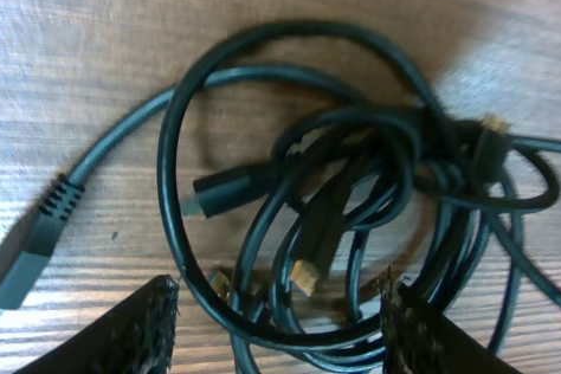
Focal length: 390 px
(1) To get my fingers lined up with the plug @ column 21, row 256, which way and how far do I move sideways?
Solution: Left 8.1 centimetres.
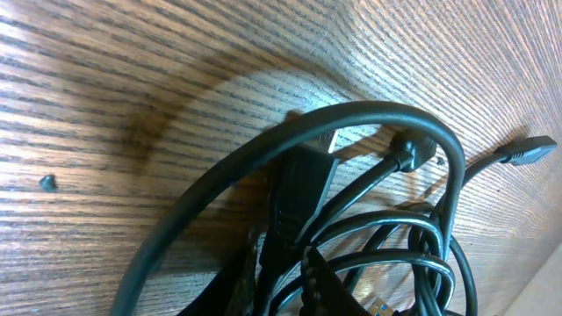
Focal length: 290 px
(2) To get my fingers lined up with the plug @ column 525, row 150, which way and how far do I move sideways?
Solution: Right 15.2 centimetres.
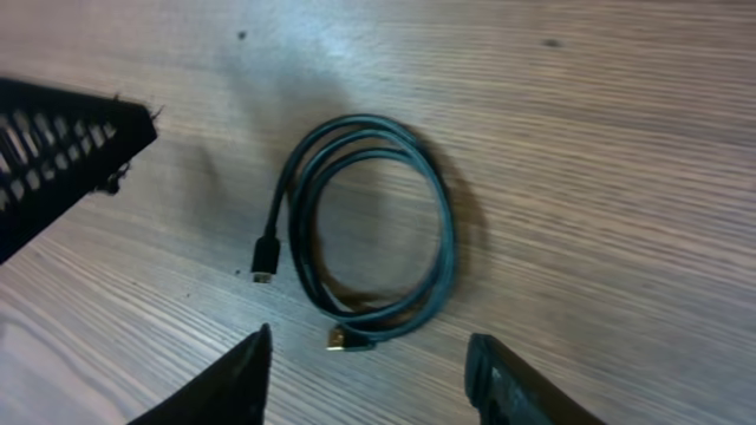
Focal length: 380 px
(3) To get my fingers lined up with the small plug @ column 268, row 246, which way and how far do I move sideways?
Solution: Left 6.2 centimetres.
